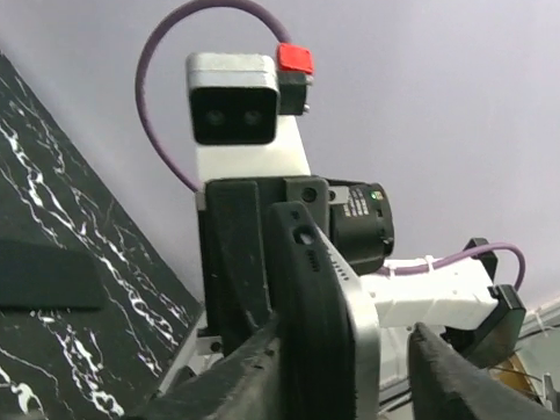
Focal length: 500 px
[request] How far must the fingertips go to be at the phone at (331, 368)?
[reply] 0.7 inches
